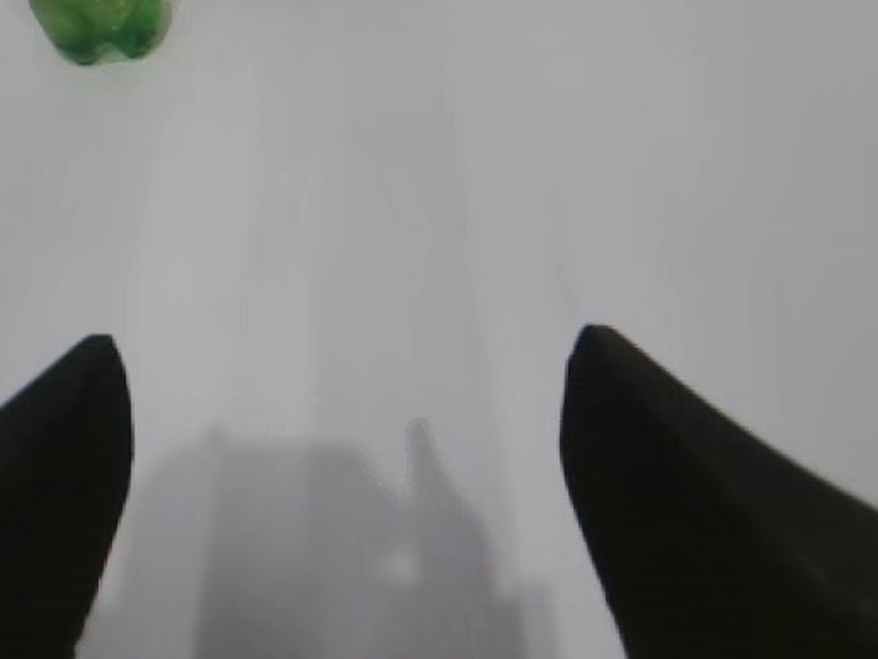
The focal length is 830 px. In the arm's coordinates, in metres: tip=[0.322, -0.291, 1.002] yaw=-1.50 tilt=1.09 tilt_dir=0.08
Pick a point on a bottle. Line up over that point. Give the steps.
Bottle: at (102, 2)
Going straight down, the gripper lands at: (352, 649)
Gap right in the image ≈ -0.099 m
Gap up in the image ≈ 0.229 m
Image right, in the arm's axes = (cos(yaw), sin(yaw)) = (cos(-1.50), sin(-1.50)) = (0.071, -0.997)
Image up, in the arm's axes = (-sin(yaw), cos(yaw)) = (0.997, 0.071)
Move = gap right × image right + gap up × image up = -0.099 × (0.071, -0.997) + 0.229 × (0.997, 0.071) = (0.221, 0.115) m
Target = tip + move = (0.322, -0.291) + (0.221, 0.115) = (0.543, -0.176) m
Distance to move = √(0.221² + 0.115²) = 0.249 m
Lined up already (within 0.02 m)? 0.249 ≥ 0.02, so no
